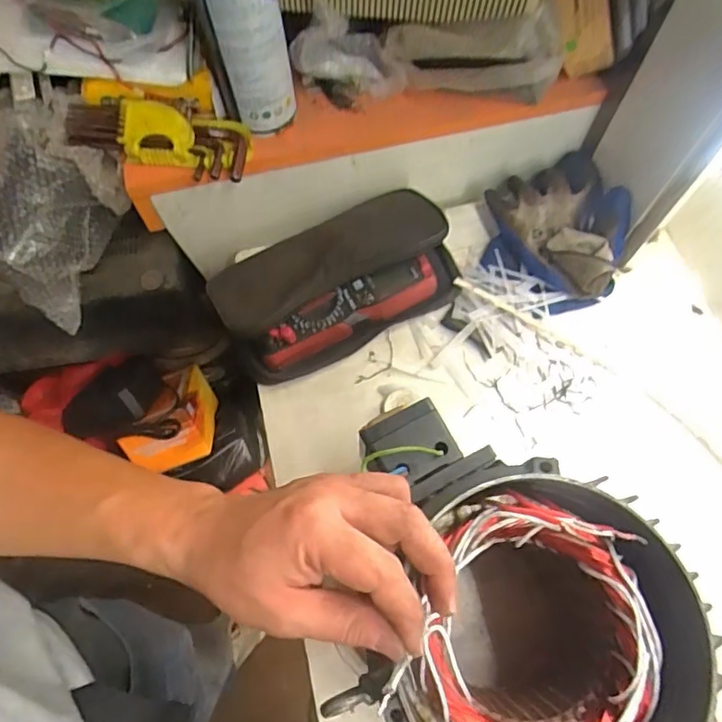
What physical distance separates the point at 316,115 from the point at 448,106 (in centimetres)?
12.6

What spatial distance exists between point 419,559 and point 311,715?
104.0cm

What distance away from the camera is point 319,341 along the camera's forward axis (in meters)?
0.529

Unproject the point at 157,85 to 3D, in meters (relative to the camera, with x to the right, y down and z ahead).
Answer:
(-0.180, -0.243, 0.485)

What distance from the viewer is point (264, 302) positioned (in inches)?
19.89

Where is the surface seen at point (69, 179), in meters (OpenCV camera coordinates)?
(-0.272, -0.169, 0.513)

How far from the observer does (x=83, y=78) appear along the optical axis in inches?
19.09

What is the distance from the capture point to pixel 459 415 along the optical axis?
531mm

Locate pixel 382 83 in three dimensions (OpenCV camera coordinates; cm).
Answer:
(2.1, -26.3, 52.3)

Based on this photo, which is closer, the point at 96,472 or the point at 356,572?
the point at 356,572

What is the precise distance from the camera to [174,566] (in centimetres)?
28.7

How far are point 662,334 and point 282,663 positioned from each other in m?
0.991

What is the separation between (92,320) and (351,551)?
0.573m

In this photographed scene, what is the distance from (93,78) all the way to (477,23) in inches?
13.18

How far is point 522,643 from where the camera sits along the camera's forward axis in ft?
1.501

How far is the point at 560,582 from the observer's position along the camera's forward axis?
0.473m

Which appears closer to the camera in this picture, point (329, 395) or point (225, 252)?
point (329, 395)

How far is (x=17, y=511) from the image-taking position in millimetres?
304

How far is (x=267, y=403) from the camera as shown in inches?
21.28

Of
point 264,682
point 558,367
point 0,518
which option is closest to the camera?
point 0,518

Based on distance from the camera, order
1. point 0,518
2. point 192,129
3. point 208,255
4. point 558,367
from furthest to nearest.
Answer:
point 208,255
point 558,367
point 192,129
point 0,518

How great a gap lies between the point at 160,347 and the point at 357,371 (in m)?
0.335

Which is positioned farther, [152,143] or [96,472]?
[152,143]
